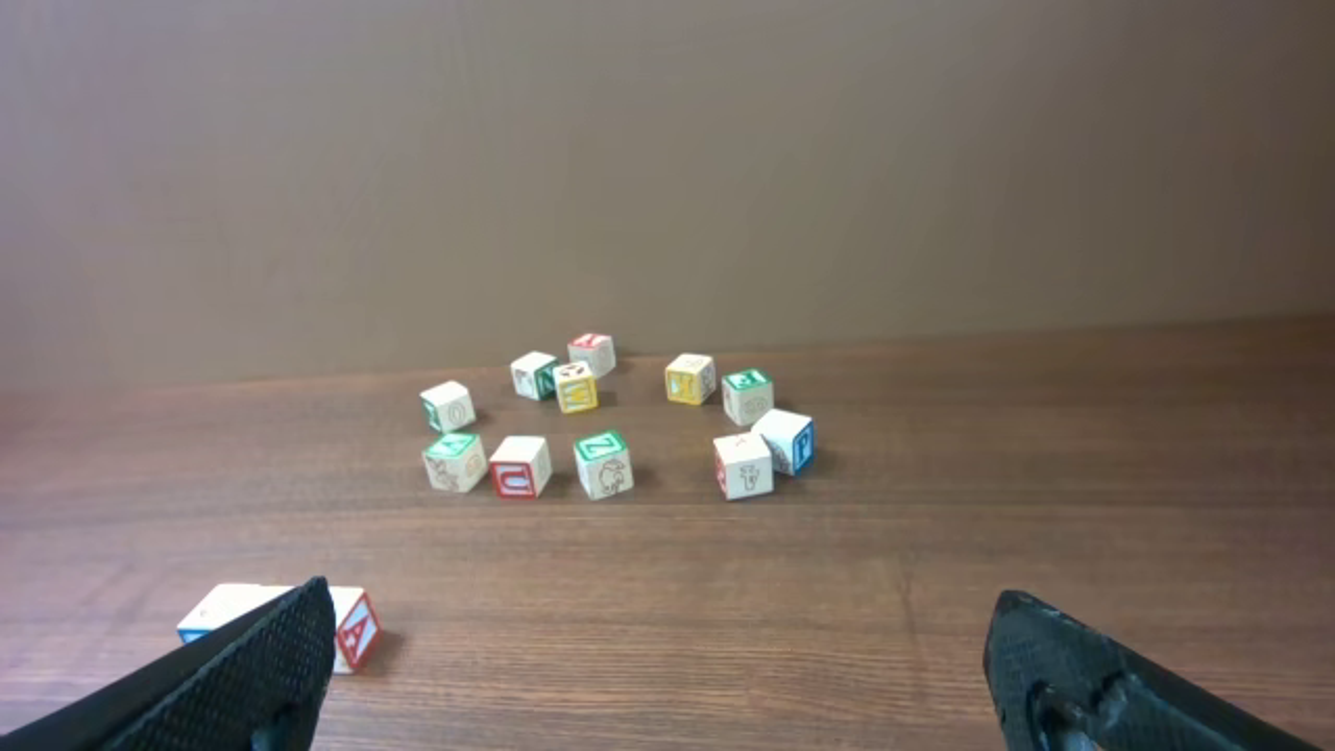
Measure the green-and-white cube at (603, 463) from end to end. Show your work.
Actual size ≈ 4.1 cm
Edges: (596, 434), (611, 495)
Size in the image = sqrt((611 - 596)^2 + (495 - 434)^2) = 63 px
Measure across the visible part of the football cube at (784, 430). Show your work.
Actual size ≈ 4.2 cm
Edges: (771, 409), (806, 463)
Size in the image = sqrt((806 - 771)^2 + (463 - 409)^2) = 64 px
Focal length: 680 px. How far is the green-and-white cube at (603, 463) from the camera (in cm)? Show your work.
Depth = focal length * actual size / size in the image = 680 * 4.1 / 63 = 44.3 cm
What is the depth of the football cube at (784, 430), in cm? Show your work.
Depth = focal length * actual size / size in the image = 680 * 4.2 / 64 = 44.6 cm
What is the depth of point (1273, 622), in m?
0.30
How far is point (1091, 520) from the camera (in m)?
0.37
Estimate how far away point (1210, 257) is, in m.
0.56
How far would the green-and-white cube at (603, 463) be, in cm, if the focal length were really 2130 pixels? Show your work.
Depth = focal length * actual size / size in the image = 2130 * 4.1 / 63 = 138.6 cm
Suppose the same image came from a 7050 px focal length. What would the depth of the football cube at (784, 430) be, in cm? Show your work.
Depth = focal length * actual size / size in the image = 7050 * 4.2 / 64 = 462.7 cm
